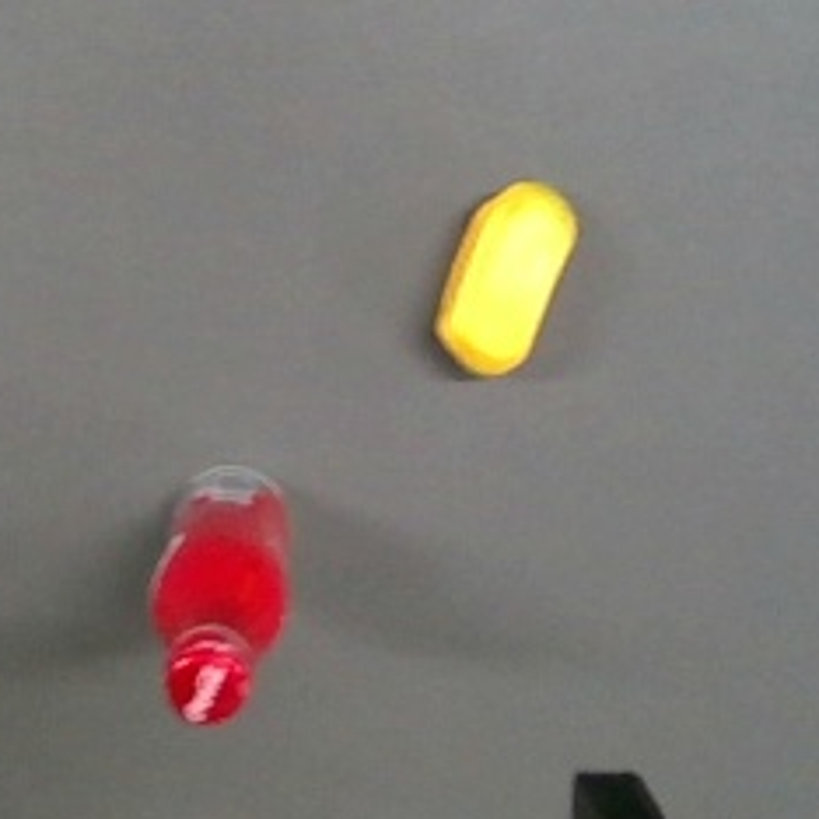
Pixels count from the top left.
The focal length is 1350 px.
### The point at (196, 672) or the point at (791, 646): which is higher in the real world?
the point at (196, 672)

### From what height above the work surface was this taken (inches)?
23.8 in

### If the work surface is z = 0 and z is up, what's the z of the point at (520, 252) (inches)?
1.8 in

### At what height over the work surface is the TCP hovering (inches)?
18.1 in

